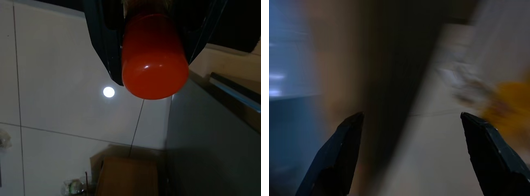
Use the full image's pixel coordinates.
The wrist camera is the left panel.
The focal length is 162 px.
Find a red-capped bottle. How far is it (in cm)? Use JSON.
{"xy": [154, 55], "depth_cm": 5.9}
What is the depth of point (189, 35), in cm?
6.8
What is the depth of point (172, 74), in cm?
6.2
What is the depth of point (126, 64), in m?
0.063
